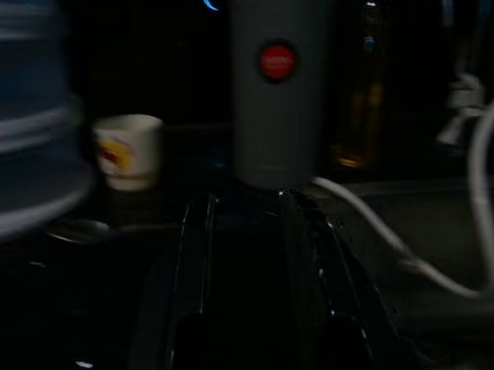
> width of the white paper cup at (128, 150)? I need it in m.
0.081 m, roughly.
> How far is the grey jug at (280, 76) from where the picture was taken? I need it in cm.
The camera is 41.6 cm from the grey jug at (280, 76).
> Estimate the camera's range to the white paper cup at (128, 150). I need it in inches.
17.6 in from the camera.
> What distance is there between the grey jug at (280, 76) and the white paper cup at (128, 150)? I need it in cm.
Close to 20.1 cm.
